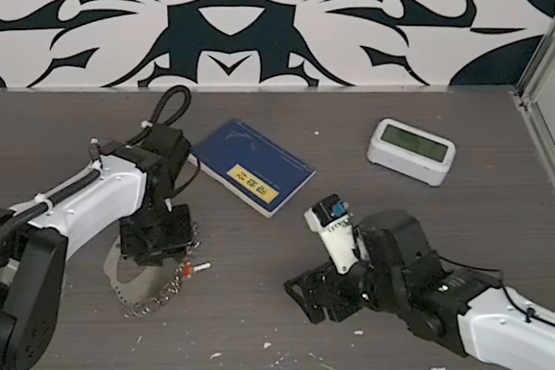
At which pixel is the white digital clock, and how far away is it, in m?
(427, 157), 1.070 m
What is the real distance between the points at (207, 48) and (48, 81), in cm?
32.3
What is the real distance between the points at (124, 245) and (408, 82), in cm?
70.3
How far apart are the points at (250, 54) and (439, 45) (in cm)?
35.7
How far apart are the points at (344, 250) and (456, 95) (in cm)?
62.0
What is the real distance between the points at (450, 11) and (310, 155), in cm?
36.5
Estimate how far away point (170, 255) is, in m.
0.879
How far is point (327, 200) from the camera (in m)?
0.789
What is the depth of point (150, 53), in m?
1.206
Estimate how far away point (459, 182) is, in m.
1.093
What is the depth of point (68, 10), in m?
1.136
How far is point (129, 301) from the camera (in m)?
0.952
